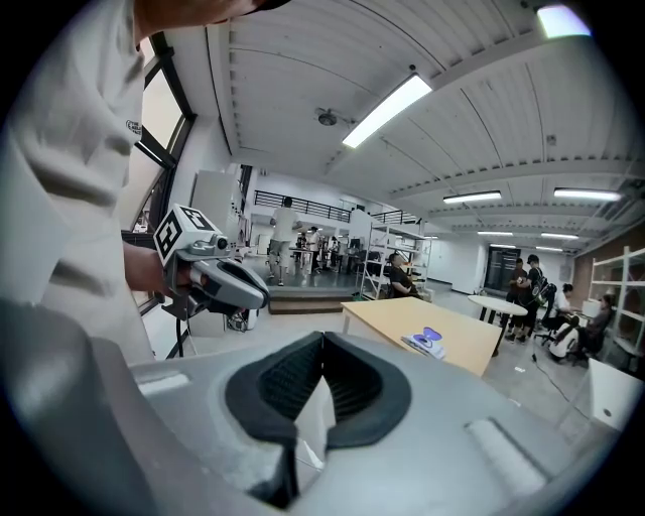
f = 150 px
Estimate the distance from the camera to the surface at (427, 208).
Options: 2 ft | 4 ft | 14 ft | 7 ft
14 ft
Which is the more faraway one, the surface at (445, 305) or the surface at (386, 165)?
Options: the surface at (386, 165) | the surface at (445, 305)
the surface at (445, 305)
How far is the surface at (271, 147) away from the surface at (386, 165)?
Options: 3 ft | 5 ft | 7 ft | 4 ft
7 ft
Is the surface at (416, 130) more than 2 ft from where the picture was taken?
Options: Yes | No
Yes
